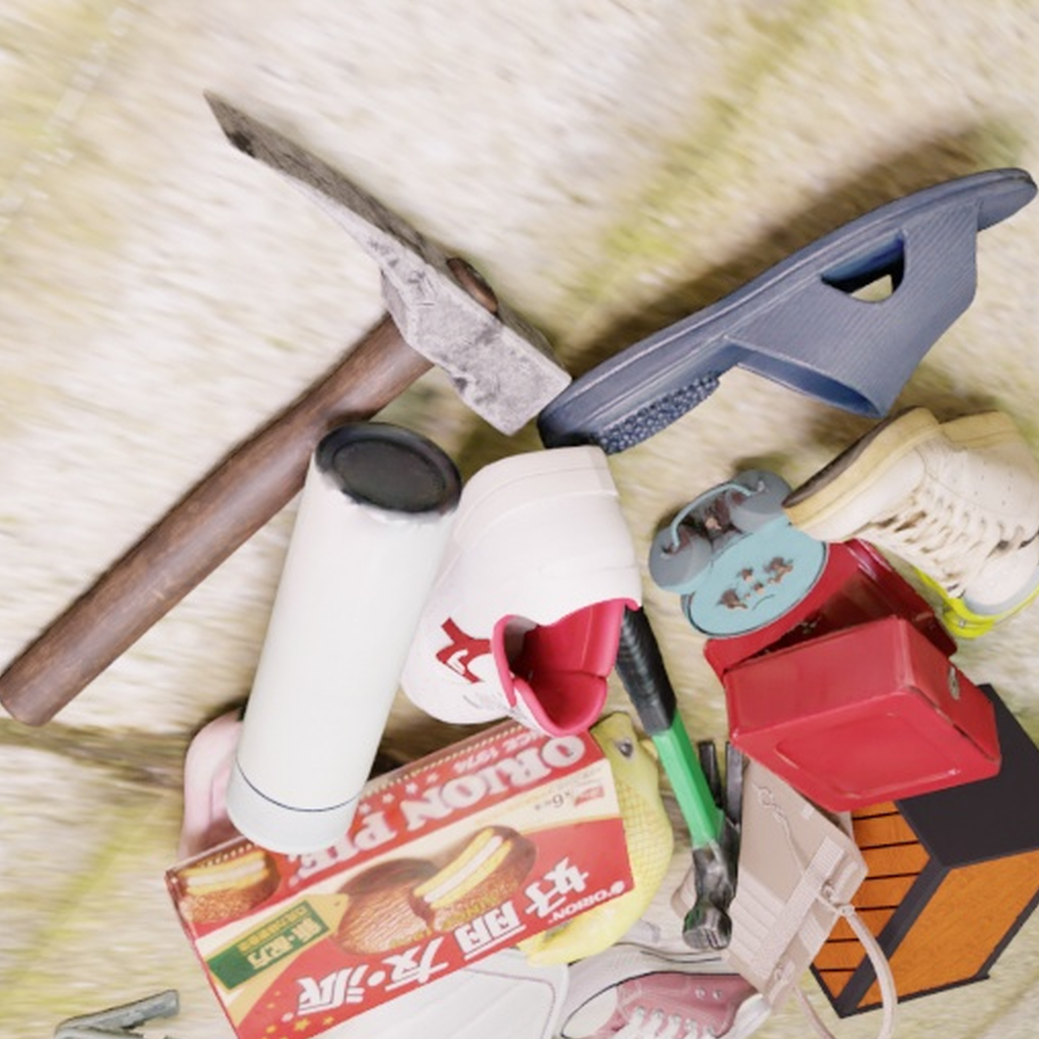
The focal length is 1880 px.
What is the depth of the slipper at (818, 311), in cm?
88.8
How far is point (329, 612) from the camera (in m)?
0.84
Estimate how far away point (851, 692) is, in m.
1.09
